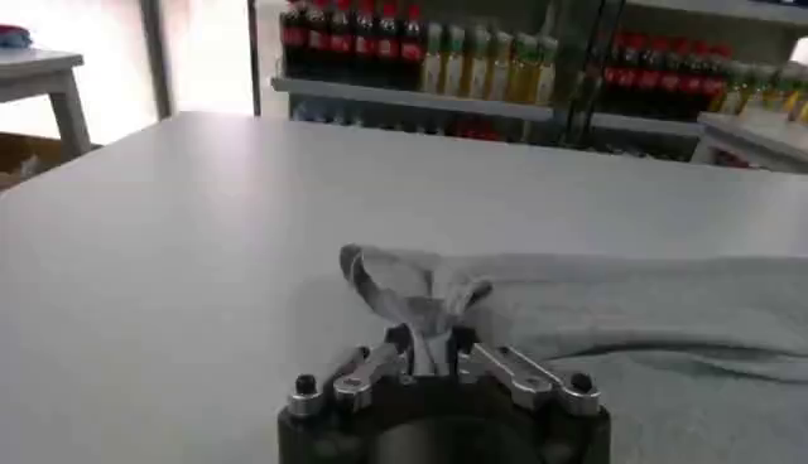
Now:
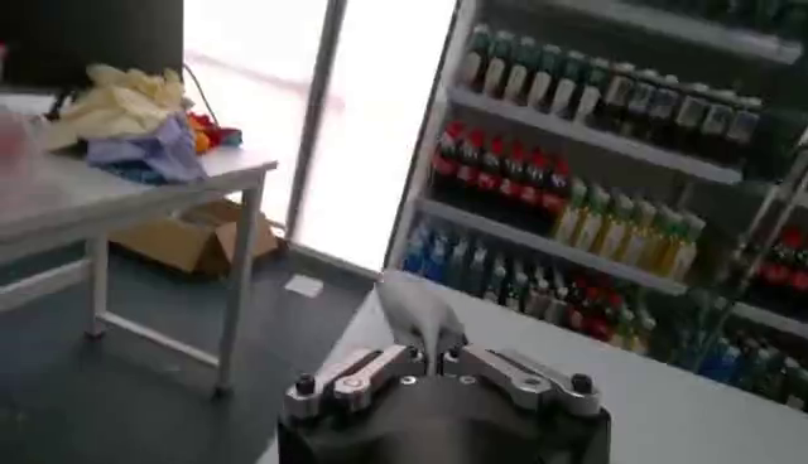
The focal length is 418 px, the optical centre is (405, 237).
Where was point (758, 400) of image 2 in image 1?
[566, 151]
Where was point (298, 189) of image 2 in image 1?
[165, 114]
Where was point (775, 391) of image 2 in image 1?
hidden
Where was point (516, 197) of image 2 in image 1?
[375, 54]
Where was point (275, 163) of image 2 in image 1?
[78, 57]
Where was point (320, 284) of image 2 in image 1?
hidden
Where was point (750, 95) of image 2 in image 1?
out of view
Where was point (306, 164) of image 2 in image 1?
[163, 83]
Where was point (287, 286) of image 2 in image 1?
hidden
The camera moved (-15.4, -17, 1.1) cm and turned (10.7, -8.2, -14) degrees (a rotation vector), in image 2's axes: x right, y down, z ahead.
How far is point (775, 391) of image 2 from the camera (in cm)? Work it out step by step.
Match in image 1: hidden, so can't triangulate
Estimated depth ≈ 130.5 cm
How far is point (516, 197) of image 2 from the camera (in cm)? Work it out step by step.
Match in image 1: (375, 54)
Lens distortion: small
Corrected for the turn = (375, 54) rotated by (-10.7, 8.2, 14) degrees = (468, 145)
Parallax in y = 145 − 197 = -52 px
Pixels from centre = 145 − 237 = -92 px
Depth = (focal length × move down − pixels from centre × move ahead) ÷ parallax = (418 × (-17) − (-92) × 1.1) ÷ (-52) = (-7106 − (-101.2)) ÷ (-52) = -7004.8 ÷ (-52) = 134.7 cm
